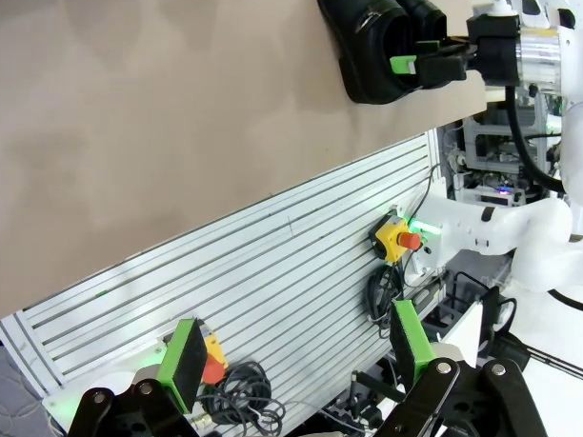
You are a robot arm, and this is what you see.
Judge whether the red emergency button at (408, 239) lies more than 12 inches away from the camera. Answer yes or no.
Yes.
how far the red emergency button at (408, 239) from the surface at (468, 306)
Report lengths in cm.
228.2 centimetres.
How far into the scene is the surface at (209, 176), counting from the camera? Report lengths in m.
0.378 metres.
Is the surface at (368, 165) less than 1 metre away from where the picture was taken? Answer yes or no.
Yes.
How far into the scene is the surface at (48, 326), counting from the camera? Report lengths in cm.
39.8 centimetres.
